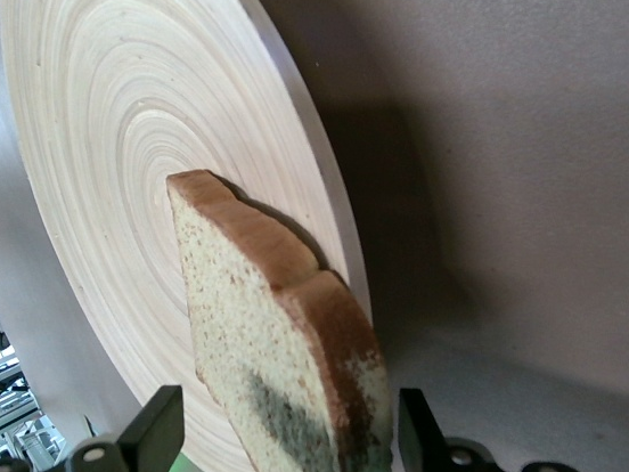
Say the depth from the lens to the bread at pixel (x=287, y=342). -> 12.1 centimetres.
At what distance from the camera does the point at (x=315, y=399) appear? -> 11.6 centimetres.
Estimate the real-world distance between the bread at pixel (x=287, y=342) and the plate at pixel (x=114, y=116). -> 18.4 centimetres.
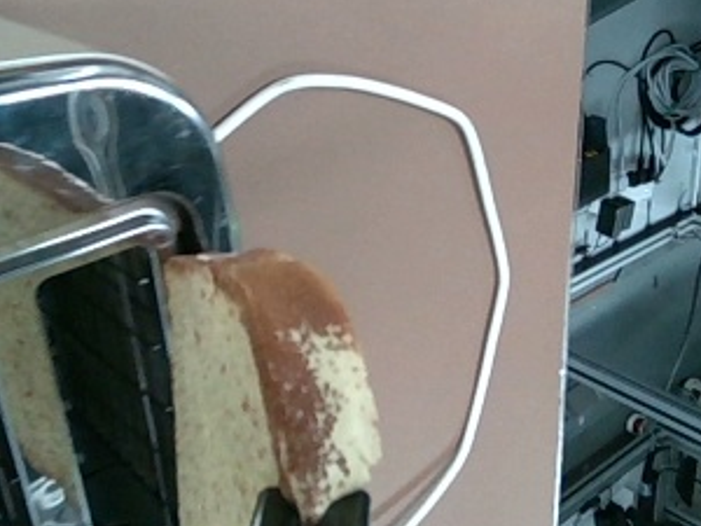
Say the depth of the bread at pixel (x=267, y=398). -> 15.6 centimetres.
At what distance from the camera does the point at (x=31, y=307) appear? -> 25.2 centimetres.
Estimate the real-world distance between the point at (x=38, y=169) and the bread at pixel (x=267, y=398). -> 11.7 centimetres.
